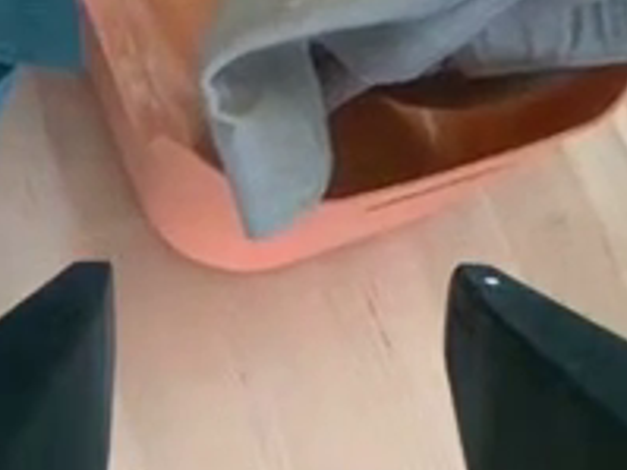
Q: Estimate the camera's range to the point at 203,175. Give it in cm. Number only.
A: 33.2
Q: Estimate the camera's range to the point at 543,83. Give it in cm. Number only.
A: 40.2
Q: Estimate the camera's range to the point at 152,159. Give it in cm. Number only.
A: 35.8
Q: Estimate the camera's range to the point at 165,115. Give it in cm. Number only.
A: 45.1
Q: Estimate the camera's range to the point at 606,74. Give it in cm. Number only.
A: 38.5
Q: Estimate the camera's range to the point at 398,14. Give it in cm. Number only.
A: 26.7
